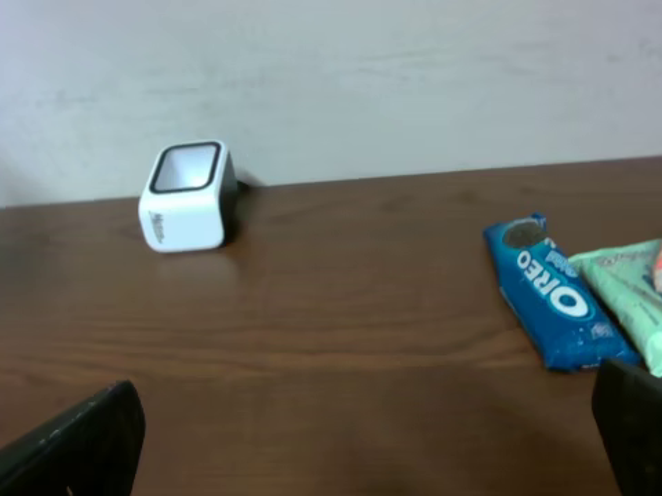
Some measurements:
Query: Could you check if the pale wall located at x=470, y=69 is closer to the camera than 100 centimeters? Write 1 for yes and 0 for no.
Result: 1
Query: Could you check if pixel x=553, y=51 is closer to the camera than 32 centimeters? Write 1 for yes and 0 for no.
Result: 0
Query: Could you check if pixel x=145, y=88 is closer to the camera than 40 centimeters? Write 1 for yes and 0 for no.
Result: 0
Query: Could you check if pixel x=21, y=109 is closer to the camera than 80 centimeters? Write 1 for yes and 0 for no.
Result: 1
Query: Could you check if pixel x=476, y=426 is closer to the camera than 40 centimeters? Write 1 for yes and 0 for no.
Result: 1
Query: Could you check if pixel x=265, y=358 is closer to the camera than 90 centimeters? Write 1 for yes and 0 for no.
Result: 1
